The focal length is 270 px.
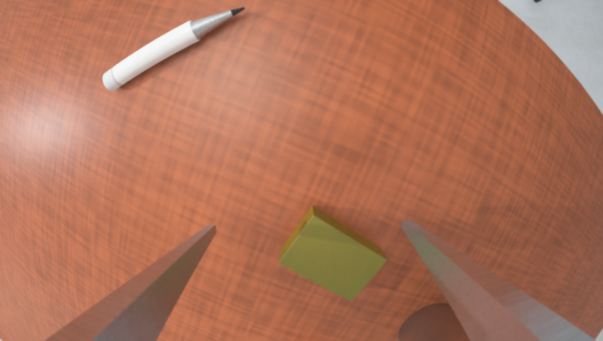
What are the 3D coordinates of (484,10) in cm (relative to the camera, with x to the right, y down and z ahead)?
(14.0, -12.3, 14.4)

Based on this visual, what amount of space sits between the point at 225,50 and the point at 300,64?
0.049 meters

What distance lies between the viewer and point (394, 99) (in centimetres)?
15.8

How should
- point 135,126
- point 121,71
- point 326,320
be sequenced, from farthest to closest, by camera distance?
1. point 326,320
2. point 135,126
3. point 121,71

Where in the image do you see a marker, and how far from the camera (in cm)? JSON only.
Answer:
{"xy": [163, 48], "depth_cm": 14.0}

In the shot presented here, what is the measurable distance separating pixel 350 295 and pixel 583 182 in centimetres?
27.3

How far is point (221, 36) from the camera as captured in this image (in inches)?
5.97

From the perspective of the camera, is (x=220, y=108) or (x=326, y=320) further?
(x=326, y=320)

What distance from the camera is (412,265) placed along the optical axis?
17.9 cm

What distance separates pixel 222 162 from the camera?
16.6 cm

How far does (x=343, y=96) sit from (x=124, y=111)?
0.154m

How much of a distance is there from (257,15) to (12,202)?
33.4 centimetres

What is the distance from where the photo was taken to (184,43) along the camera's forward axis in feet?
0.467

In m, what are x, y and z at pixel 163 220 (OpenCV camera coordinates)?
(-0.100, 0.036, 0.174)

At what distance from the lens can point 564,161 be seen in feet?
0.538

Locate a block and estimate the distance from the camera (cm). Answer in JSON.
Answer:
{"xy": [331, 254], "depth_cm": 15.6}

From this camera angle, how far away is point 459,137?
16.2 cm

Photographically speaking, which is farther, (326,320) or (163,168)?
(326,320)

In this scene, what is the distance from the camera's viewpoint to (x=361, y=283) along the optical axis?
0.524ft
